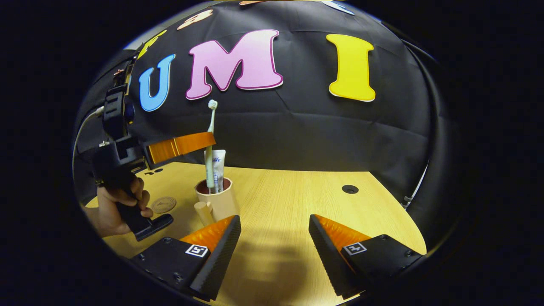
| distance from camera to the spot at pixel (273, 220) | 25 cm |
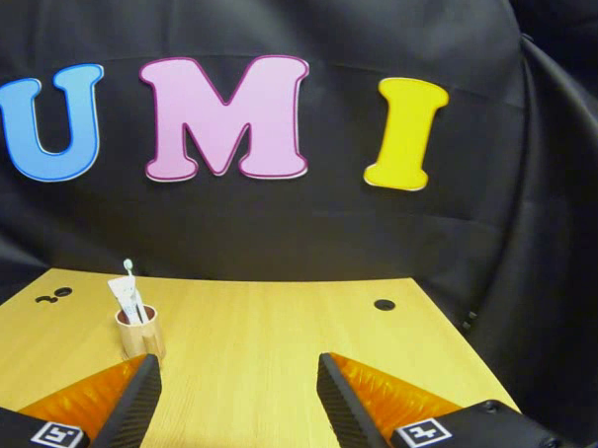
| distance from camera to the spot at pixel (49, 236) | 63 cm |
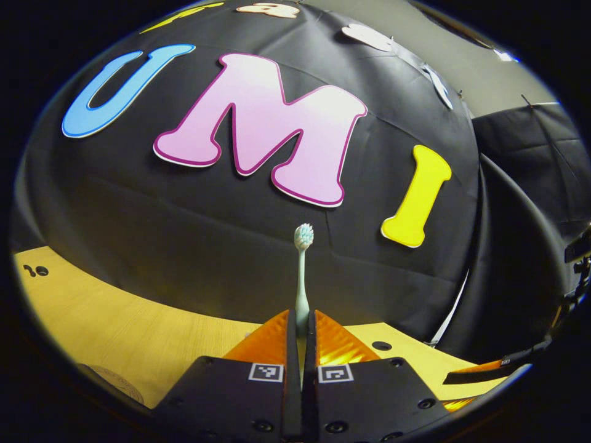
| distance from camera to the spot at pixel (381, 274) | 44 cm |
